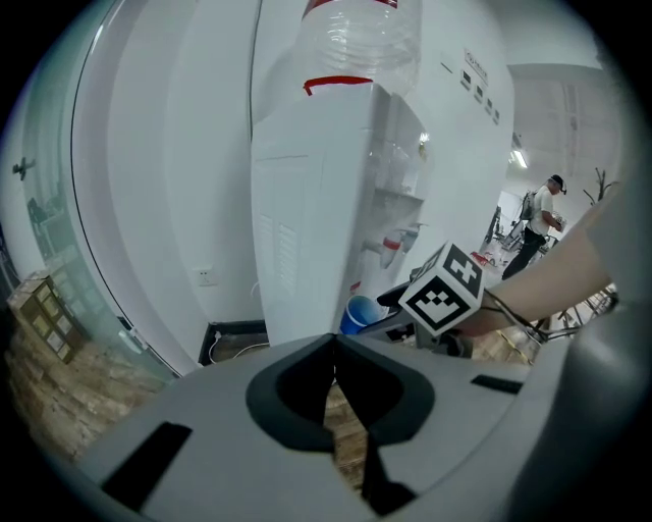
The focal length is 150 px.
Any idea how far the spot at (403, 143) is from the spot at (430, 344)? Give it in cm.

24.8

Which is farther out, the spot at (193, 240) or the spot at (389, 164)?

spot at (193, 240)

If you measured from the camera, would the spot at (234, 176) or the spot at (330, 216) be closer?

spot at (330, 216)

